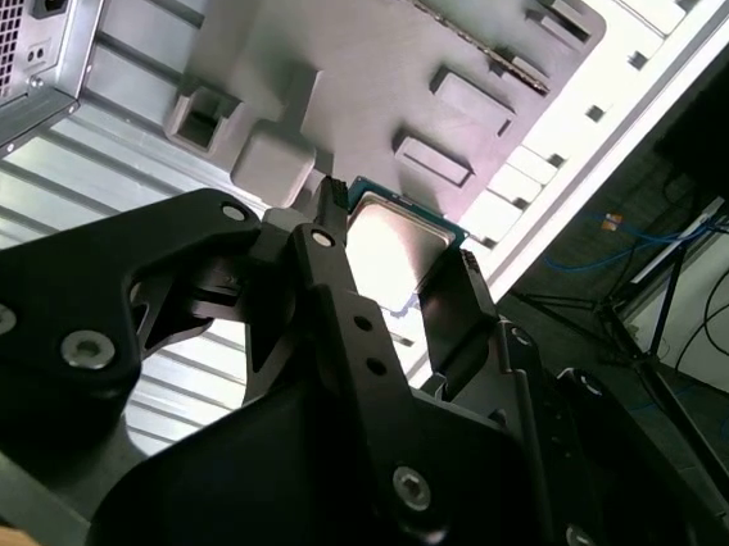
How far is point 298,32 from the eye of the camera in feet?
1.018

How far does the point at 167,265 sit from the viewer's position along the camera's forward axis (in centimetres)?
9.1

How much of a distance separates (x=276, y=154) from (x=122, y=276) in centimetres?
14.0

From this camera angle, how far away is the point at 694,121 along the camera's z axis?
1178 mm

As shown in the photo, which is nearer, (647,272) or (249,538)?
(249,538)

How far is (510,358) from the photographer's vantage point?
0.111 m

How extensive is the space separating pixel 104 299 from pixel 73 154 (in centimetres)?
34.1

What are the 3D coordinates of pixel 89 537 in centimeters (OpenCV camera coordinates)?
(-3.1, 3.0, 5.6)

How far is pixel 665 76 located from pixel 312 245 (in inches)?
13.20

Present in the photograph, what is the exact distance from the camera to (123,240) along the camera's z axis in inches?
3.40

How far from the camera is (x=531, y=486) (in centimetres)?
7.9

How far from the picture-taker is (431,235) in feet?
0.526

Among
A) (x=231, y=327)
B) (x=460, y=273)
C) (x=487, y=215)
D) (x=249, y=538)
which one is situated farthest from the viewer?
(x=231, y=327)

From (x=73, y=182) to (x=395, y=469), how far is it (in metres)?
0.383

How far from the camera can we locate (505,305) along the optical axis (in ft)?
4.929

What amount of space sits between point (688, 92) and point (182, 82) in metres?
1.249

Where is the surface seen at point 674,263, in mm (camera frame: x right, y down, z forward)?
(737, -23, 1210)

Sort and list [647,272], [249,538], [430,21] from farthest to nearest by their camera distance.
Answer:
[647,272] > [430,21] > [249,538]

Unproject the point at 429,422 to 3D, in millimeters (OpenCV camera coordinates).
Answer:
(11, 26, 88)

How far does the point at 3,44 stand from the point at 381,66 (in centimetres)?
20.5

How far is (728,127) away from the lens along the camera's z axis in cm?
109.4

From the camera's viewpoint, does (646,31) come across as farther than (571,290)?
No

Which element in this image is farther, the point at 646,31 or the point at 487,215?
the point at 487,215
